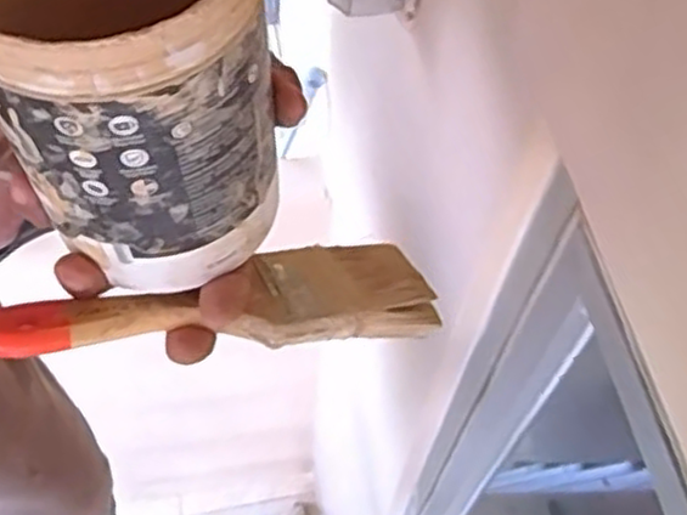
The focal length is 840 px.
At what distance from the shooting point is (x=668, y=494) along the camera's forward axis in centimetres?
42.3

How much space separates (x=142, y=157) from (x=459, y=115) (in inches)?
14.95

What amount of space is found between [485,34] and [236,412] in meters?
1.515

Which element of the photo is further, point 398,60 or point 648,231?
point 398,60

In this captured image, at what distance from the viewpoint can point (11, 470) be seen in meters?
0.561

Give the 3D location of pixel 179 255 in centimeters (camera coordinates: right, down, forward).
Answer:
(-6.6, -0.1, 33.7)

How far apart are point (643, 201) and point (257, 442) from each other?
1.838 metres

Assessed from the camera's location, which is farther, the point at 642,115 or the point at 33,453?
the point at 33,453

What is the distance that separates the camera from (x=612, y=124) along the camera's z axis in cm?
37.9

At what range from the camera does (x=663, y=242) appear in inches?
13.89

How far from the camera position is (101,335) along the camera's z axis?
35.0 cm

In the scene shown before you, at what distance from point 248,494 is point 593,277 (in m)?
2.094

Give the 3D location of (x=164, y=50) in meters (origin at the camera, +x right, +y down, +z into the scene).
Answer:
(-0.052, -0.060, 0.245)

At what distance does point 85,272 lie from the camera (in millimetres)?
342

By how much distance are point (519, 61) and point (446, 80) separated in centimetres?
14.6

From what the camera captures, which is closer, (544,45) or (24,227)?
(544,45)

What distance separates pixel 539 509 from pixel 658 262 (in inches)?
41.38

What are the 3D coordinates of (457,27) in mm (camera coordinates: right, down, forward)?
(79, -160, 589)

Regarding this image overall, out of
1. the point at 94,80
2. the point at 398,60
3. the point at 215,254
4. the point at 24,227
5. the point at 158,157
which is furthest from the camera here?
the point at 24,227

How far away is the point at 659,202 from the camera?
35.3 cm

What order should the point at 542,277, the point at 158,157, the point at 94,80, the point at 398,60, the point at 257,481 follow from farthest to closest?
the point at 257,481, the point at 398,60, the point at 542,277, the point at 158,157, the point at 94,80

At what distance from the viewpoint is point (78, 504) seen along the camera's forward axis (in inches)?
24.63

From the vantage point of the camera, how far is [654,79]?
0.348 meters
